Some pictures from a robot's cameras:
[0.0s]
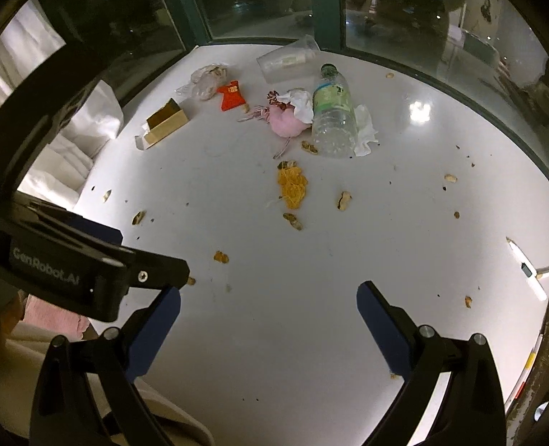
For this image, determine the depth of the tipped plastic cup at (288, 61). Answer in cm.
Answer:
The range from the camera to the tipped plastic cup at (288, 61) is 33.6 centimeters.
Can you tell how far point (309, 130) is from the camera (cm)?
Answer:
Along the camera's viewing axis, point (309, 130) is 31.9 centimeters out.
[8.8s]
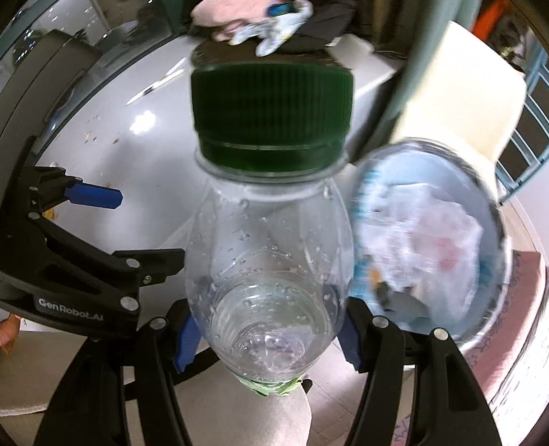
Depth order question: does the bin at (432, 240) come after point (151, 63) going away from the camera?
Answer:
No.
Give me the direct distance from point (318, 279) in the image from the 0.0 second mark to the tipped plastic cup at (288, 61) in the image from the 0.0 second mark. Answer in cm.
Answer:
Straight-line distance, point (318, 279) in the image from the 0.0 second mark to the tipped plastic cup at (288, 61) in the image from the 0.0 second mark: 38.4 centimeters.
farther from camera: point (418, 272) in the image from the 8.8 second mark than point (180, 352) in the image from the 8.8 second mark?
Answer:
Yes.
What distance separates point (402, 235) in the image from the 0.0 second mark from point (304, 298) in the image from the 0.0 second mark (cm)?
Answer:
In the real scene, point (402, 235) in the image from the 0.0 second mark and point (304, 298) in the image from the 0.0 second mark are separated by 14.1 centimeters, point to point.
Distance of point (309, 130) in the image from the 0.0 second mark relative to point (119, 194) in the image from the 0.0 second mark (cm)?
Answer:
Taking depth into account, point (119, 194) in the image from the 0.0 second mark and point (309, 130) in the image from the 0.0 second mark are 35.4 centimeters apart.
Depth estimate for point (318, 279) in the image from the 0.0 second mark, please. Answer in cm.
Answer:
The z-distance from the camera to point (318, 279) in the image from the 0.0 second mark is 23.2 centimeters.
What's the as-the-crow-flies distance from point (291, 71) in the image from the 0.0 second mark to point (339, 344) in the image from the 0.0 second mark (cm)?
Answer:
In the real scene, point (291, 71) in the image from the 0.0 second mark and point (339, 344) in the image from the 0.0 second mark are separated by 46.2 centimeters, point to point.
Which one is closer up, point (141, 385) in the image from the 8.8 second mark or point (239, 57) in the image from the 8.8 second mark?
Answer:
Measured from the camera, the closer of point (141, 385) in the image from the 8.8 second mark and point (239, 57) in the image from the 8.8 second mark is point (141, 385) in the image from the 8.8 second mark.
